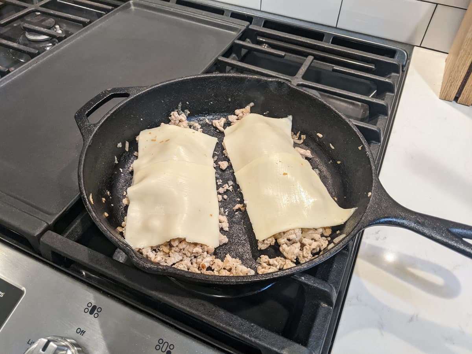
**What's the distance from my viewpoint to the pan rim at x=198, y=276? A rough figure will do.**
46 cm.

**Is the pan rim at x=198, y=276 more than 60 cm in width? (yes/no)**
No.

